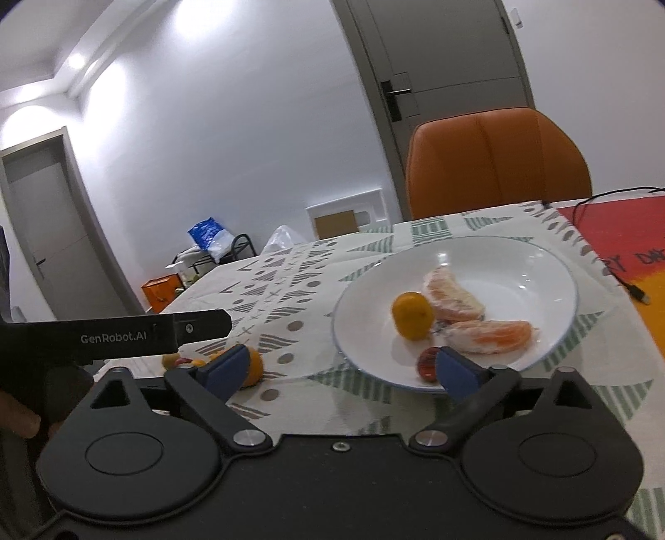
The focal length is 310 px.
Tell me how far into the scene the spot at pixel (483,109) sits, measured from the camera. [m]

1.31 m

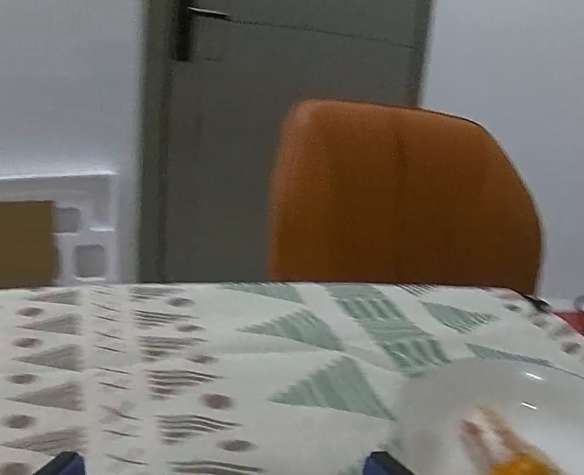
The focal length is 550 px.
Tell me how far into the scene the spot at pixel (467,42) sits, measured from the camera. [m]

1.48 m

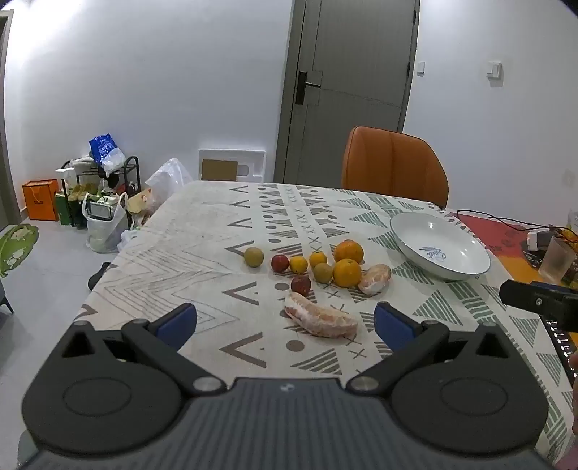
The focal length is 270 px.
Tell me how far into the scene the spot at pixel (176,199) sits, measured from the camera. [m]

0.52 m

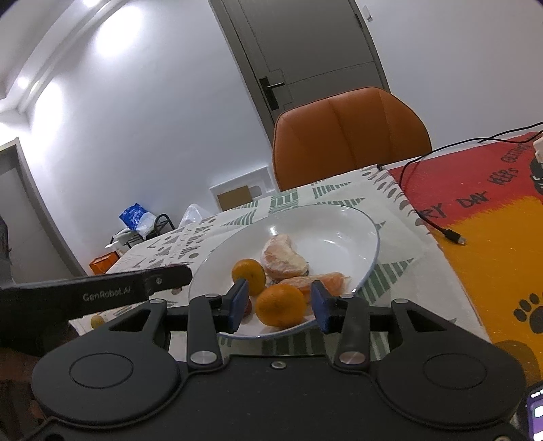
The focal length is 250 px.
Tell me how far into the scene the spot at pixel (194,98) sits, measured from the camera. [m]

1.51 m

